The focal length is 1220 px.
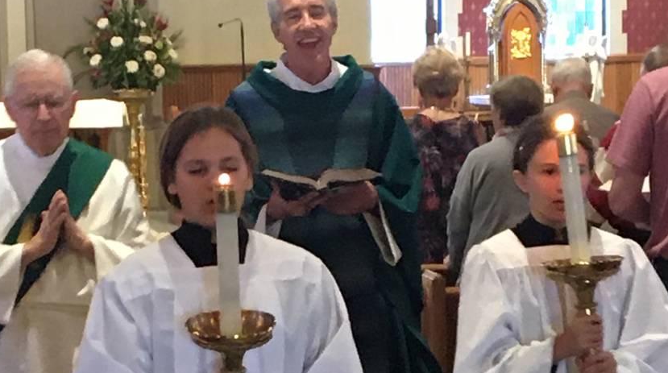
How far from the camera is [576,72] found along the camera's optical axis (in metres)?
5.27

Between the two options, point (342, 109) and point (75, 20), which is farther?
point (75, 20)

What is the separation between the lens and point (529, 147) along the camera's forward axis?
2.86m

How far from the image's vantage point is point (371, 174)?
10.3 feet

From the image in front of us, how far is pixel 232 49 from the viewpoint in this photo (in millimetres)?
10762

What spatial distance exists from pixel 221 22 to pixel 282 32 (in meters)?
7.44

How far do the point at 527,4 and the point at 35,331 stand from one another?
1026 centimetres

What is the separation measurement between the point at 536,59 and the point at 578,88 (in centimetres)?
758

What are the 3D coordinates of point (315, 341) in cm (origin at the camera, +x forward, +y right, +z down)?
(254, -4, 32)

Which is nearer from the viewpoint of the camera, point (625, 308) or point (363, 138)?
point (625, 308)

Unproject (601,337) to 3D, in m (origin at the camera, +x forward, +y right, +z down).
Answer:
(2.45, 0.53, 0.30)

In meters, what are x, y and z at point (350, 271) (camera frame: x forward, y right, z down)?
(3.33, 0.04, 0.23)

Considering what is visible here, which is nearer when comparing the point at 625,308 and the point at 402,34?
the point at 625,308

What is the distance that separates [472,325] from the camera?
2.75 meters

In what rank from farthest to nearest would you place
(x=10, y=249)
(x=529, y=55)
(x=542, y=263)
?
(x=529, y=55) → (x=10, y=249) → (x=542, y=263)

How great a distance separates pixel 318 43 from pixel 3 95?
90 cm

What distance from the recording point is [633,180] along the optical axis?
370cm

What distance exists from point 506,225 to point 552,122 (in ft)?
5.65

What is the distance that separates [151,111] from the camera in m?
10.5

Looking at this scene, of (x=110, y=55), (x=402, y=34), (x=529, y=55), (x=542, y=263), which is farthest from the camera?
(x=402, y=34)

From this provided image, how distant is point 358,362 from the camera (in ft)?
8.36

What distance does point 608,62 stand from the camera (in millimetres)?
16356

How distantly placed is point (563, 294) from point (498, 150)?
1.91m
